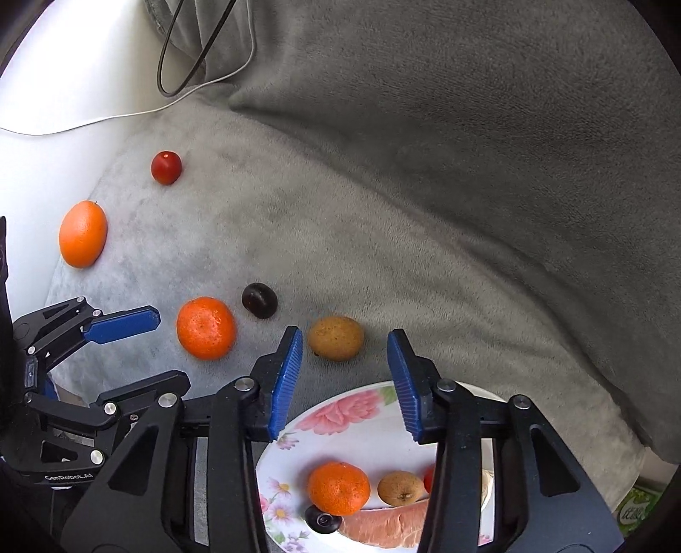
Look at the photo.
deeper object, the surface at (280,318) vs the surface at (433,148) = surface at (280,318)
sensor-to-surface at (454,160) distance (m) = 0.129
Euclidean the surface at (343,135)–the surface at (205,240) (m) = 0.132
